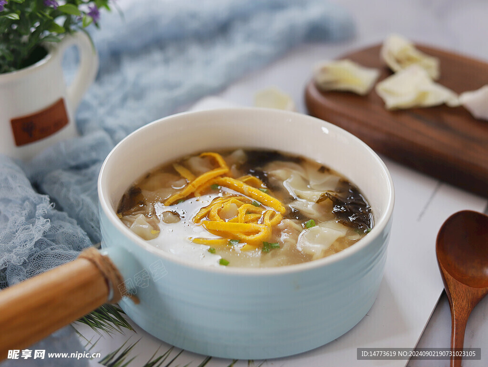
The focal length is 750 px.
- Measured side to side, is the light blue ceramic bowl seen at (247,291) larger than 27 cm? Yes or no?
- No.
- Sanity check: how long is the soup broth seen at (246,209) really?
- About 15.2 cm.
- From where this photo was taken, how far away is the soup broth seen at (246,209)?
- About 43.9 cm.
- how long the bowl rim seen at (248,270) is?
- About 15.0 cm.
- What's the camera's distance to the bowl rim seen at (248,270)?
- About 36.2 cm.
